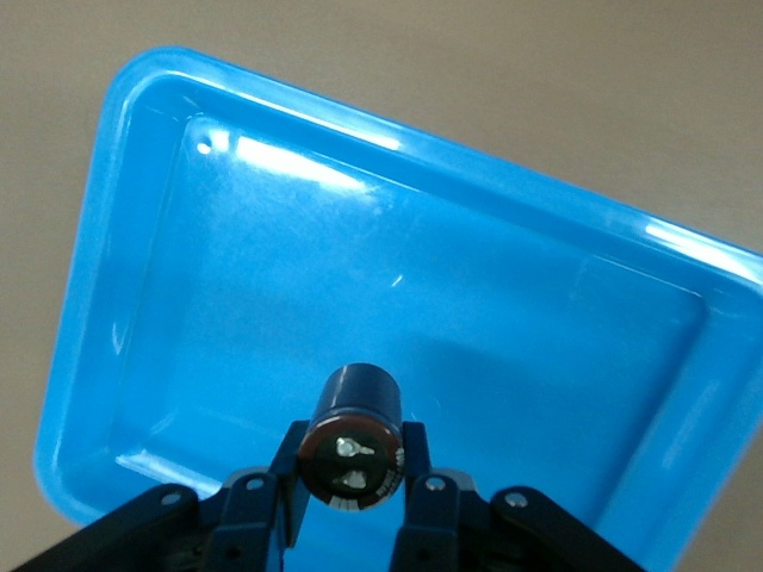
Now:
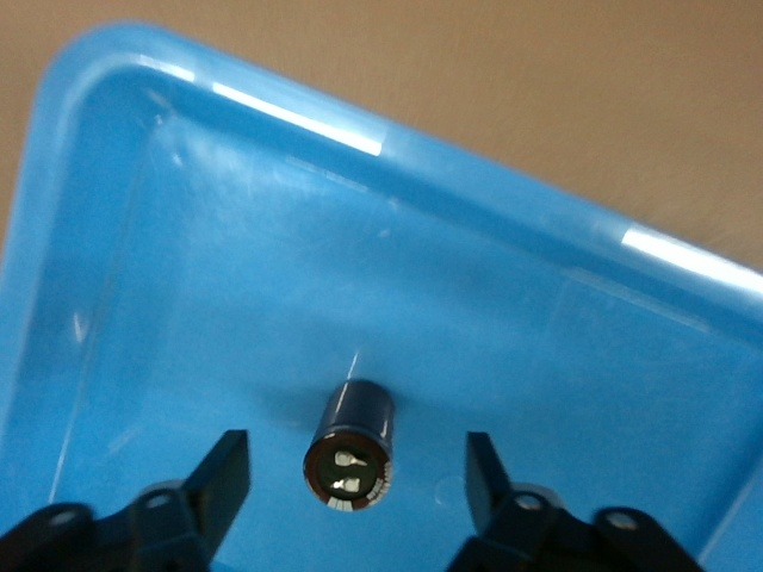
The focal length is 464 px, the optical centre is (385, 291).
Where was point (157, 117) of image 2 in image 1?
[188, 114]
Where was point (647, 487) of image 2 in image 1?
[590, 409]
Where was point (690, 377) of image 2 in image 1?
[619, 313]
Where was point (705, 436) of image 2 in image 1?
[635, 363]
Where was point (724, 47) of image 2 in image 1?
[626, 43]
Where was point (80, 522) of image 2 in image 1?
on the gripper
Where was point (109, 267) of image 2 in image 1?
[152, 235]
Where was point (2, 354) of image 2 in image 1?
[76, 300]
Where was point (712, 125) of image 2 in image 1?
[622, 105]
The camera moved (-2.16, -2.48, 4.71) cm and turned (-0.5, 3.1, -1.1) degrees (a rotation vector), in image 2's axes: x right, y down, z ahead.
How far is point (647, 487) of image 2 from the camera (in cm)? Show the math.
Same point in image 1: (590, 409)
Lens distortion: small
With the camera's turn undone = (590, 409) rotated by (0.5, -3.1, 1.1) degrees = (558, 406)
Parallax in x = 558 - 647 = -89 px
Pixels from centre = 558 - 385 = 173 px
Depth = (focal length * move right - pixels from centre * move ahead) / parallax = (464 * (-2.16) - 173 * 4.71) / (-89) = (-1002.24 - 814.83) / (-89) = -1817.07 / (-89) = 20.4 cm
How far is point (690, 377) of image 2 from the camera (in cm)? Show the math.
Same point in image 1: (619, 313)
Lens distortion: small
With the camera's turn undone = (619, 313) rotated by (0.5, -3.1, 1.1) degrees = (588, 313)
Parallax in x = 588 - 690 = -102 px
Pixels from centre = 588 - 385 = 203 px
Depth = (focal length * move right - pixels from centre * move ahead) / parallax = (464 * (-2.16) - 203 * 4.71) / (-102) = (-1002.24 - 956.13) / (-102) = -1958.37 / (-102) = 19.2 cm
